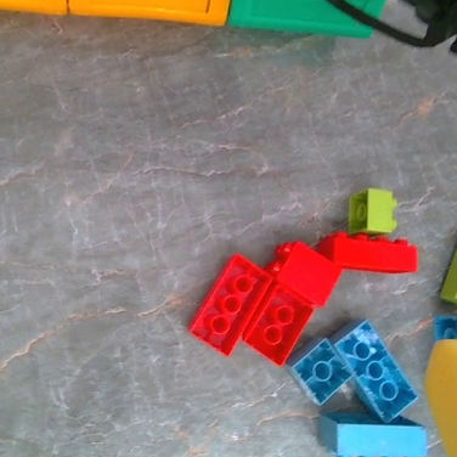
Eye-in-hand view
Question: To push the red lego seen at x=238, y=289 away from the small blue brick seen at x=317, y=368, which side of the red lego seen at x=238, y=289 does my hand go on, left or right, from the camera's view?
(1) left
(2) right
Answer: (2)

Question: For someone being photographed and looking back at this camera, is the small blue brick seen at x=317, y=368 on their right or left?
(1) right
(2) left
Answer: (2)

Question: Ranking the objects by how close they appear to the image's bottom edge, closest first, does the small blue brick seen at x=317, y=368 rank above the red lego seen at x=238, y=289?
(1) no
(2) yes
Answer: (2)

